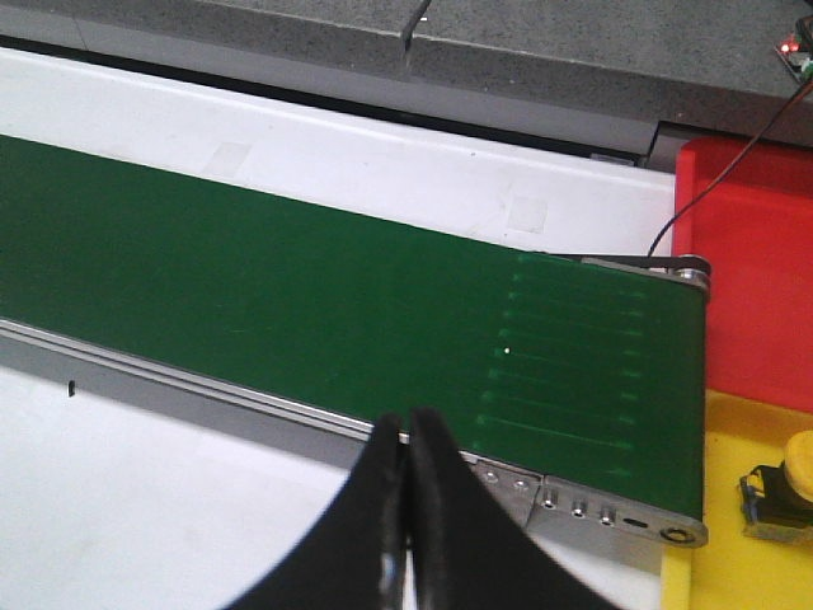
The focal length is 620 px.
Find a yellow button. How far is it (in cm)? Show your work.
Location: (800, 445)
Edge pixels: (799, 433), (799, 493)
Span in the image = 493 − 433 = 60 px
Actual span ≈ 3.0 cm
Depth = focal length × actual span ÷ span in the image = 620 × 3.0 ÷ 60 = 31.0 cm
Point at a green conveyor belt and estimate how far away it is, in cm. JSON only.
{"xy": [560, 367], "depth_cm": 35.4}
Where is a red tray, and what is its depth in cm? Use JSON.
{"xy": [752, 228], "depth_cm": 51.8}
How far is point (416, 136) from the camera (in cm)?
60.1
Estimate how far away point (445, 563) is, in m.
0.069
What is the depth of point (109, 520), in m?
0.374
